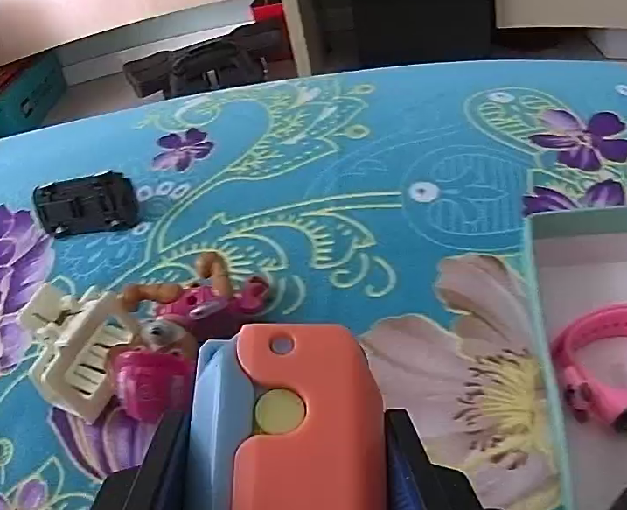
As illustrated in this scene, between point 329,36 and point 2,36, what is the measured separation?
0.979 meters

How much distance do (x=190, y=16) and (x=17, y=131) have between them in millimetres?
620

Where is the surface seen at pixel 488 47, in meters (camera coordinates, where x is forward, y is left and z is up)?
(1.157, -0.417, 0.492)

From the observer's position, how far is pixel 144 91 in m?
1.209

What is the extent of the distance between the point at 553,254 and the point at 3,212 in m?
0.348

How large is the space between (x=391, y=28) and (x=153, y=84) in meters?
0.574

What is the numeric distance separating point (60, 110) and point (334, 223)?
1.547 m

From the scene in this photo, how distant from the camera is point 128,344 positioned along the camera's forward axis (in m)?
0.204

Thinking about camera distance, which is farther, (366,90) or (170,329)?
(366,90)

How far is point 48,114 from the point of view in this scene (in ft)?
4.994

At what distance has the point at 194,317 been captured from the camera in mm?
208

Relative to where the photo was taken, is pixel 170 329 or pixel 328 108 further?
pixel 328 108

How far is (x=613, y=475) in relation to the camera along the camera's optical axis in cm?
15.3

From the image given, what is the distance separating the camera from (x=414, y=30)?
115.3 cm

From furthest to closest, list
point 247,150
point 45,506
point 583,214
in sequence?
point 247,150 → point 583,214 → point 45,506

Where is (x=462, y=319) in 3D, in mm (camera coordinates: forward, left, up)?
(214, -61, -26)

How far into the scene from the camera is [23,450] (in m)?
0.200

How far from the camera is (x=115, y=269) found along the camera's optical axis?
0.888ft

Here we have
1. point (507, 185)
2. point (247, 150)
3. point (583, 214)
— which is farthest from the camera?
point (247, 150)

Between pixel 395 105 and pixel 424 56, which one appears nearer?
pixel 395 105

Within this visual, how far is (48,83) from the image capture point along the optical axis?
1526 mm

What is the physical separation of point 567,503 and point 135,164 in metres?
0.310

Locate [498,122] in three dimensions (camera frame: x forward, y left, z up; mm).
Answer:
(299, -110, 80)
